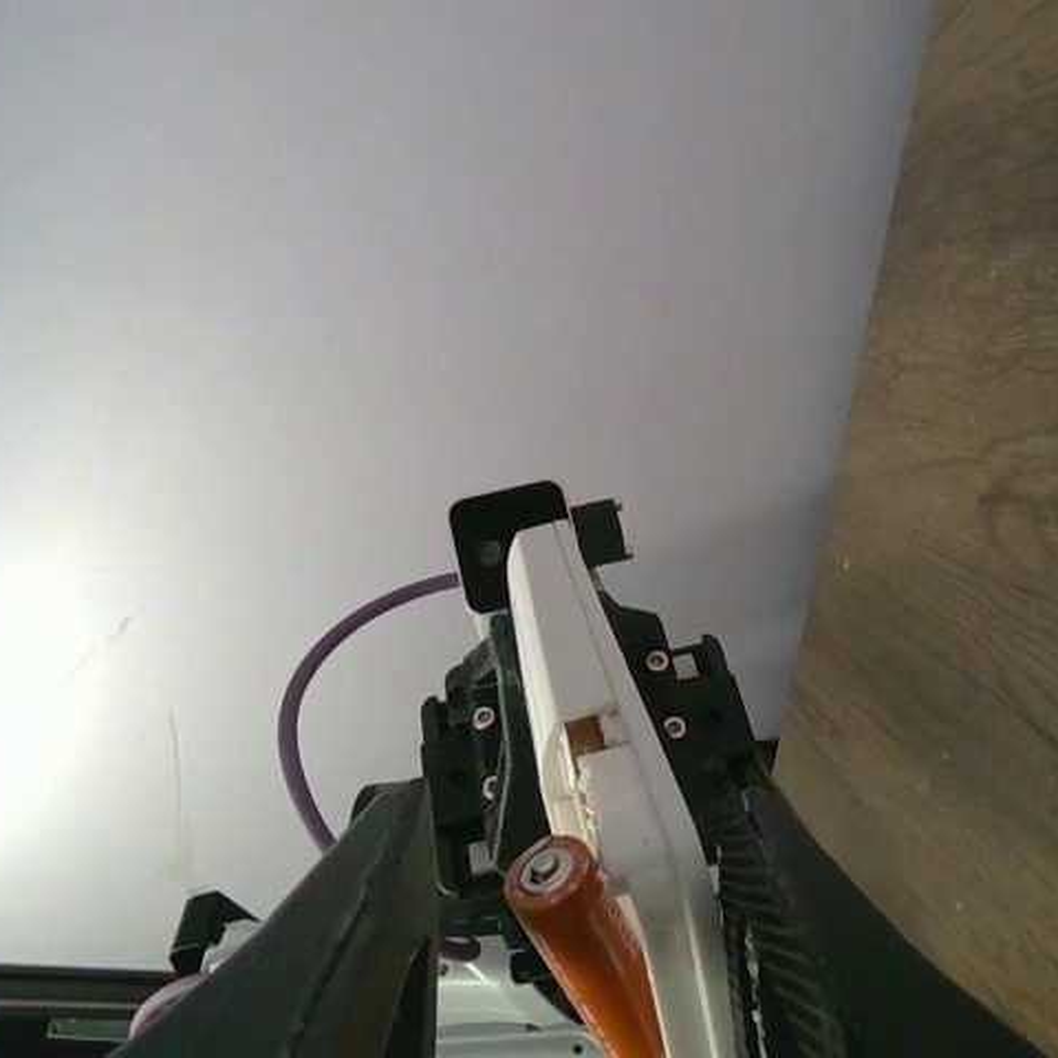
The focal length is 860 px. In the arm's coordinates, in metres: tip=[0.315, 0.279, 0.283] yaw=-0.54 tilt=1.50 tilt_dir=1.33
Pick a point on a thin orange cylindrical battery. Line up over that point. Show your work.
Thin orange cylindrical battery: pixel (587, 942)
Where the gripper would land: (614, 839)
Gap right in the image: about -0.003 m
Gap up in the image: about -0.011 m
Image right, in the arm's axes = (cos(yaw), sin(yaw)) = (cos(-0.54), sin(-0.54)) = (0.858, -0.514)
Image up, in the arm's axes = (-sin(yaw), cos(yaw)) = (0.514, 0.858)
Move = gap right * image right + gap up * image up = -0.003 * (0.858, -0.514) + (-0.011) * (0.514, 0.858) = (-0.008, -0.008) m
Target = tip + move = (0.315, 0.279) + (-0.008, -0.008) = (0.307, 0.271) m
Distance to move = sqrt((-0.008)^2 + (-0.008)^2) = 0.011 m
Lined up before the move (within 0.02 m)? 0.011 < 0.02, so yes
